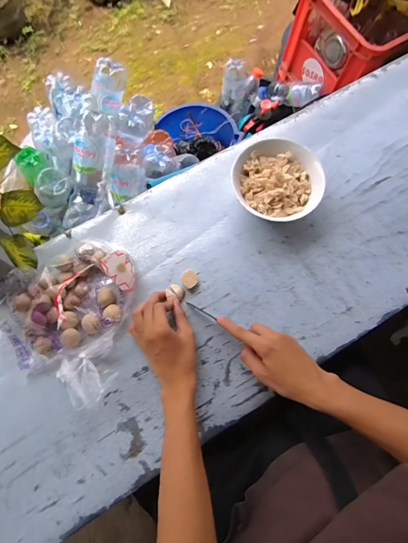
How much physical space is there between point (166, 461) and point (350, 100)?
70.8cm

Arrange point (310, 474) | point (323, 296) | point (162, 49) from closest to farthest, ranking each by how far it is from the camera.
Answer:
point (310, 474) < point (323, 296) < point (162, 49)

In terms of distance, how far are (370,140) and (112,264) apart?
54.0cm

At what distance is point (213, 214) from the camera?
1.914 ft

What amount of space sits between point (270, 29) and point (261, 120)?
1.222 metres

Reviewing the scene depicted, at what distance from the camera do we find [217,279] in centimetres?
55.4

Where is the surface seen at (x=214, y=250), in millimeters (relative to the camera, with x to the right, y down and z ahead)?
(19, -36, 566)

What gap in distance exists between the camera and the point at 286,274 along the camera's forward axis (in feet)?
1.822

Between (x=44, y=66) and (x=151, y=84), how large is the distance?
1.944 feet

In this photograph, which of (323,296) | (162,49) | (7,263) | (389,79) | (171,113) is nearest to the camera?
(7,263)

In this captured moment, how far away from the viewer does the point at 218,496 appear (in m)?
0.465

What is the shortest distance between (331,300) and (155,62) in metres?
1.820

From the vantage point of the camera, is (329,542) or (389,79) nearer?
(329,542)

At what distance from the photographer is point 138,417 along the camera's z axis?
19.51 inches

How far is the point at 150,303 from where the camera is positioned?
1.658 ft

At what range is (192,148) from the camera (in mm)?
906

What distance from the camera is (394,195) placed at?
60.1 centimetres

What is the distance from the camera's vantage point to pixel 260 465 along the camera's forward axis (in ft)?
1.546

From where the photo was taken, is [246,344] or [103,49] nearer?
[246,344]

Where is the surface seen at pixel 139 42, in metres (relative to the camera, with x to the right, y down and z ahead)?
(-0.371, -1.311, 1.864)

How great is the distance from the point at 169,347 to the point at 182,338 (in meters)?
0.029

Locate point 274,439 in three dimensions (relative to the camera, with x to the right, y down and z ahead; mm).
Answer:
(107, 257, 498)
